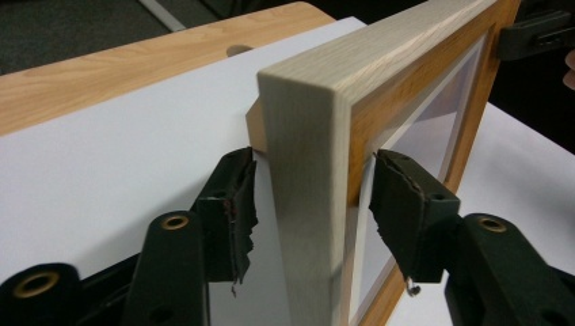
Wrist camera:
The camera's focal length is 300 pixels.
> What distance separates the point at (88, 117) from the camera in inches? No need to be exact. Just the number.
10
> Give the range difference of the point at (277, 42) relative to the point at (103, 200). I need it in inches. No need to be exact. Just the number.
8
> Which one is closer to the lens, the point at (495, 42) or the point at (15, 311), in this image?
point at (15, 311)
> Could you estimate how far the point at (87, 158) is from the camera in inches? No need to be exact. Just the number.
9
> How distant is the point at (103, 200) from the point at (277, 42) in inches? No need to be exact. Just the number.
12
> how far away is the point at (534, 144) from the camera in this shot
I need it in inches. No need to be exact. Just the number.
17
